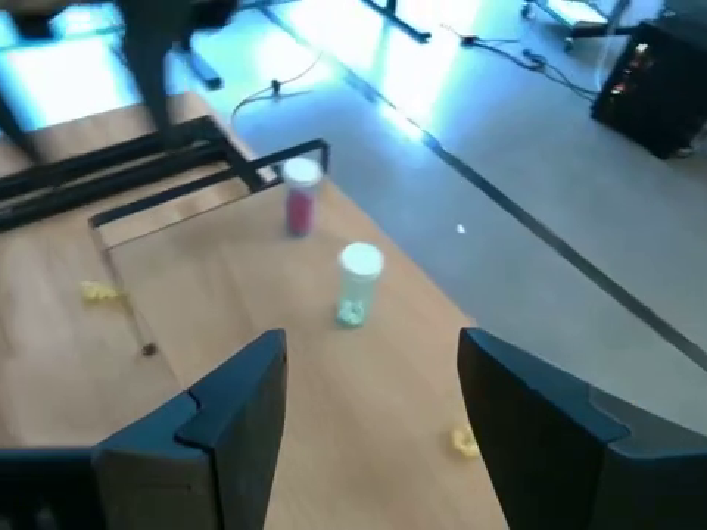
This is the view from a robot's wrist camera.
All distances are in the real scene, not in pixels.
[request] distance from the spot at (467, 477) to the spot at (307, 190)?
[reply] 22.0 cm or so.
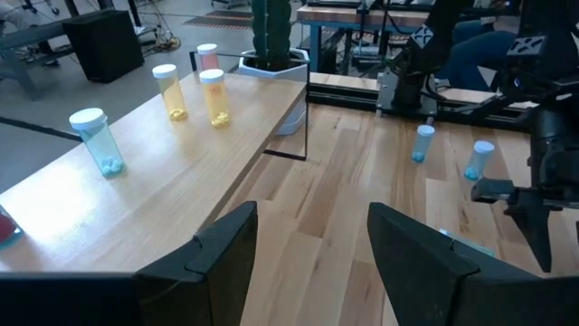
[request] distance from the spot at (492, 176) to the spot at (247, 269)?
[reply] 52.8 cm or so.
